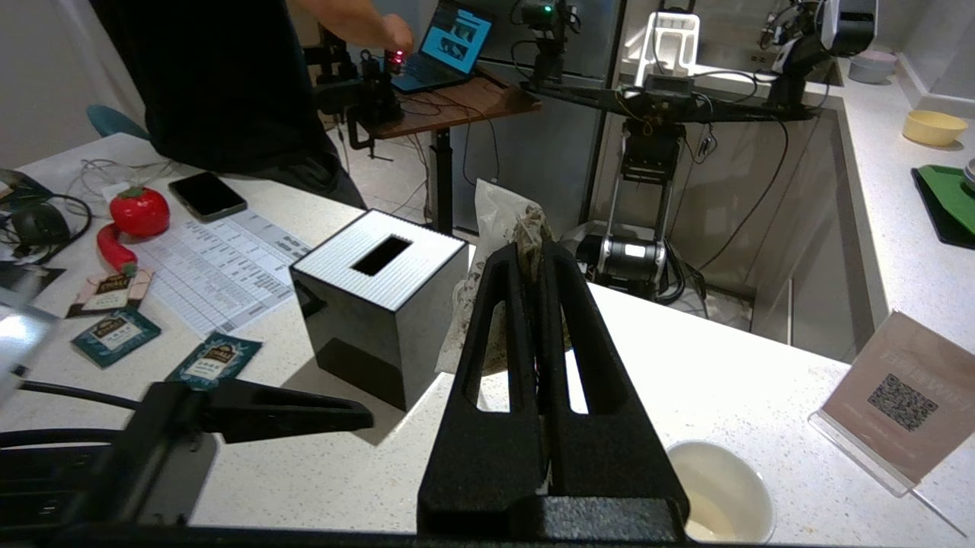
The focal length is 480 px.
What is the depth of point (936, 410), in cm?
42.8
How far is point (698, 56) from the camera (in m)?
1.74
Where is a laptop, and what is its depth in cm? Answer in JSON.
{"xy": [455, 34], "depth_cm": 156.1}
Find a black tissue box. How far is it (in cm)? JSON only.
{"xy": [378, 304], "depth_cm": 44.9}
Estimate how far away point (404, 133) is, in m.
1.25
